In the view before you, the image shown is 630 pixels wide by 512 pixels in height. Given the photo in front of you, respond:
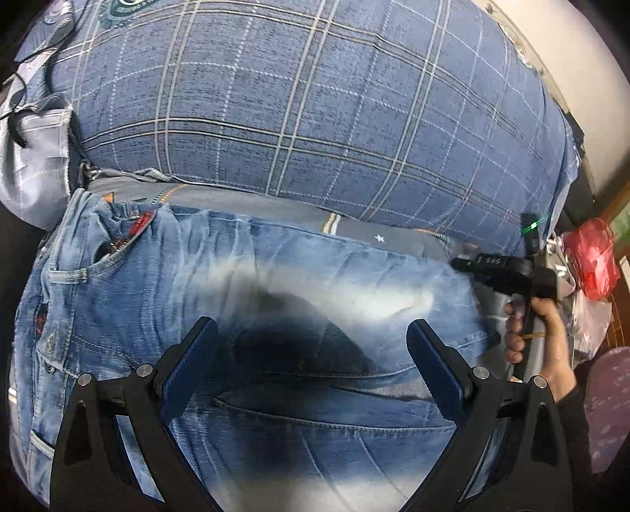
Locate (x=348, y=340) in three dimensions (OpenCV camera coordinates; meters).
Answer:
(0.034, 0.077, 0.217)

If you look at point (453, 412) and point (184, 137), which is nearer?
point (453, 412)

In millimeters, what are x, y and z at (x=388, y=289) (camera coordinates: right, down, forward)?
(90, 37, 277)

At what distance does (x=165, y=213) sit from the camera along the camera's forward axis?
233 millimetres

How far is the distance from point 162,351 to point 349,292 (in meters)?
0.191

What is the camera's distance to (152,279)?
185 mm

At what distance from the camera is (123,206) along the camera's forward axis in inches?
8.57

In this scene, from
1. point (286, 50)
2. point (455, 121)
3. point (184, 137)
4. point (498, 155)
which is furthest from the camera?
point (498, 155)

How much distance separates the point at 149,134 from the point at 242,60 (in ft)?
0.412

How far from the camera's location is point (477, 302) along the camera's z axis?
0.318 m

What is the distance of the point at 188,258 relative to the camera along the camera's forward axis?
212 millimetres

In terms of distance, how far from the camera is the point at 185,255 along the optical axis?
0.700 feet

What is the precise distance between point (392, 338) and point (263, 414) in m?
0.148

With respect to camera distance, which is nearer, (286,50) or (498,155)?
(286,50)

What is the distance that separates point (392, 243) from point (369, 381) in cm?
21.4

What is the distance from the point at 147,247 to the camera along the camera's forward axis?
0.201m

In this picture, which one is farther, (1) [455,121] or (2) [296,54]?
(1) [455,121]

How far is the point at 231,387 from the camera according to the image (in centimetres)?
16.0

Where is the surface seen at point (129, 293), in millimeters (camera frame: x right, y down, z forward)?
(-159, 31, 166)

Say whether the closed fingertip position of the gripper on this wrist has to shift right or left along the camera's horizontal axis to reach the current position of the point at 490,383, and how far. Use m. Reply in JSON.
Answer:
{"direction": "right", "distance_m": 0.059}

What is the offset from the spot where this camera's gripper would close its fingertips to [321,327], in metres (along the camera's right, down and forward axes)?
(0.009, 0.029, 0.085)

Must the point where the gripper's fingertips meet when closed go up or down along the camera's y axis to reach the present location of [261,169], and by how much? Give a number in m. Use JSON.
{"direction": "up", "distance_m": 0.134}

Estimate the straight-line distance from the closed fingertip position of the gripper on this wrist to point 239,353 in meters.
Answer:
0.085

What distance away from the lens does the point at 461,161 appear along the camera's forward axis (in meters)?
0.287

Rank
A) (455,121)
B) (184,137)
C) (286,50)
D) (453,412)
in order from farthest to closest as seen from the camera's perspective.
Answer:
(455,121) > (184,137) > (286,50) > (453,412)

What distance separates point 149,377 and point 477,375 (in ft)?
0.370

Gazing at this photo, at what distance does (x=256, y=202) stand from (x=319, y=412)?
0.238 meters
